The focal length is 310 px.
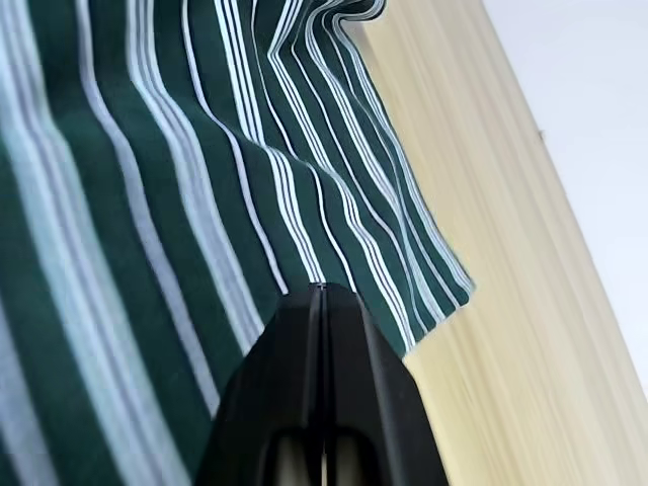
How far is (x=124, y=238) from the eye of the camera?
3.55 inches

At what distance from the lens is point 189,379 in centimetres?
9.0

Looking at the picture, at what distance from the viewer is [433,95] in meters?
0.30

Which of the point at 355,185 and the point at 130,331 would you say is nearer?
the point at 130,331

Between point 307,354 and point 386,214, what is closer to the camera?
point 307,354

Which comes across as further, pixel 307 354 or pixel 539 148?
pixel 539 148

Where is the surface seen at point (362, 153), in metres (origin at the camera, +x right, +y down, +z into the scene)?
(0.024, -0.068, 0.193)

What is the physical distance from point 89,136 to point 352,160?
13.0 cm

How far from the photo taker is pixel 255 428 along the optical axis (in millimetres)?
52

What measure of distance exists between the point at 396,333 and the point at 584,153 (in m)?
0.54

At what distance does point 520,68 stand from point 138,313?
67.7 centimetres

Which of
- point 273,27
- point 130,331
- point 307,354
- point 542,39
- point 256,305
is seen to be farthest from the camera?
point 542,39

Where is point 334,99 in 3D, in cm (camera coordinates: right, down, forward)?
(0.7, -10.1, 19.1)

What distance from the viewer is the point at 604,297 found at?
0.49 metres

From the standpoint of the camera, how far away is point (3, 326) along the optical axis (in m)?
0.07

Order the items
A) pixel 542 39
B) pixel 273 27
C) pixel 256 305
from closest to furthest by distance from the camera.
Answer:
pixel 256 305 → pixel 273 27 → pixel 542 39

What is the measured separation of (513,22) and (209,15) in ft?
2.01

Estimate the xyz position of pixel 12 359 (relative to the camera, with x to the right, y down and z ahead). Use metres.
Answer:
(-0.071, 0.022, 0.069)

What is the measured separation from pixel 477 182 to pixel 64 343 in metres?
0.34

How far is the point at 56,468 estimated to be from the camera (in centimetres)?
6.8

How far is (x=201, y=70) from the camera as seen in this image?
0.13m

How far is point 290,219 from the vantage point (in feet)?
0.43
